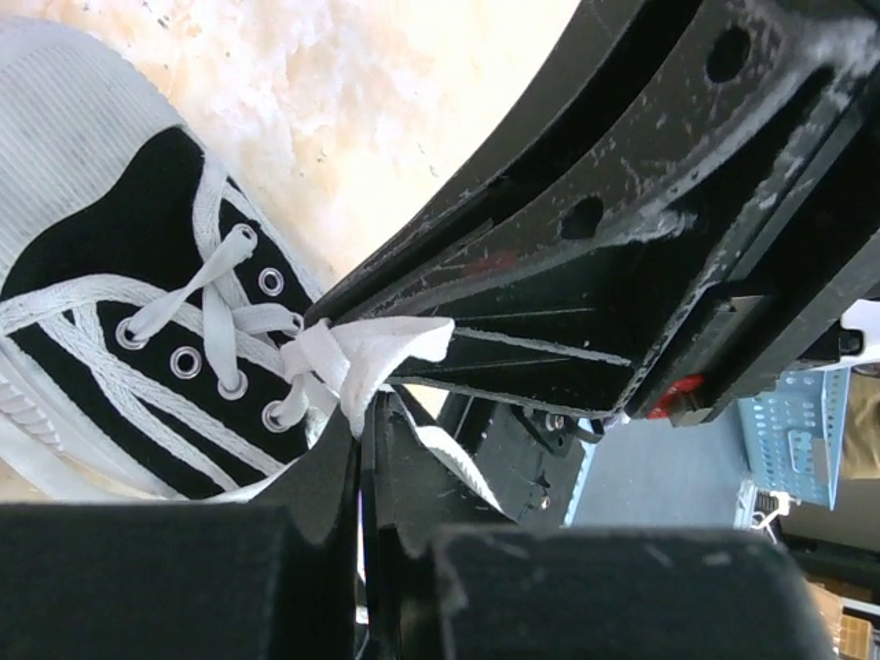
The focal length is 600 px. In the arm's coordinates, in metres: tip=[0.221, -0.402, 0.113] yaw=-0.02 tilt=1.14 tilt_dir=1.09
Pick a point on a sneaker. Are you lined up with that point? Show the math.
Sneaker: at (105, 285)
Where the gripper would land if lowered vertically: (300, 403)
Offset right in the image ≈ -0.048 m
Offset up in the image ≈ 0.031 m
Image right, in the arm's axes = (cos(yaw), sin(yaw)) = (cos(-0.02), sin(-0.02)) = (1.000, -0.020)
Image up, in the arm's axes = (-sin(yaw), cos(yaw)) = (0.020, 1.000)
Move = offset right × image right + offset up × image up = -0.048 × (1.000, -0.020) + 0.031 × (0.020, 1.000) = (-0.047, 0.032) m
New position = tip + move = (0.221, -0.402) + (-0.047, 0.032) = (0.174, -0.370) m
Length of the move = √((-0.047)² + 0.032²) = 0.057 m
Lined up (within 0.02 m)? 0.057 ≥ 0.02, so no
